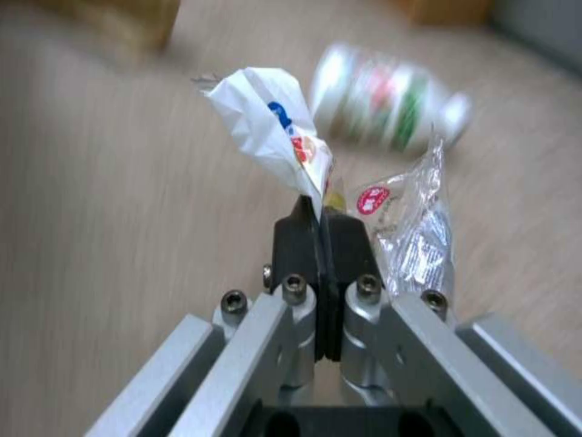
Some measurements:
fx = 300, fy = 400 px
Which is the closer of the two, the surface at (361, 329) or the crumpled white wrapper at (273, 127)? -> the surface at (361, 329)
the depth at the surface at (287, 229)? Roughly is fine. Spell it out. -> twelve centimetres
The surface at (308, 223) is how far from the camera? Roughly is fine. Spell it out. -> thirteen centimetres
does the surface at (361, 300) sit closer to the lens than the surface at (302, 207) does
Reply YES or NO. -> YES
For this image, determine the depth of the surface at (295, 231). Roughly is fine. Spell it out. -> twelve centimetres
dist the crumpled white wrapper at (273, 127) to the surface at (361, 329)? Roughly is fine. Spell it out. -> seven centimetres
